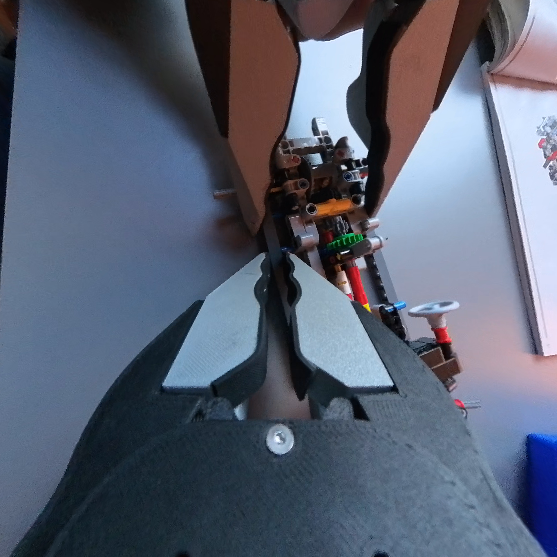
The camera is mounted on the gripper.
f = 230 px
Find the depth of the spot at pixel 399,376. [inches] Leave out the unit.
2.6
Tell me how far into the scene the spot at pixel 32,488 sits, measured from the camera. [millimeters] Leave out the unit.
116
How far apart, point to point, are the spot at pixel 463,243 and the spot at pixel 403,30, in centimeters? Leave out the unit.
16.4
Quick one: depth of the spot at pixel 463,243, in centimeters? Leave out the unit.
19.3
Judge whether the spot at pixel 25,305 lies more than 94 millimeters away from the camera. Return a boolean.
true
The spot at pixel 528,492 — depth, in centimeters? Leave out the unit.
17.4
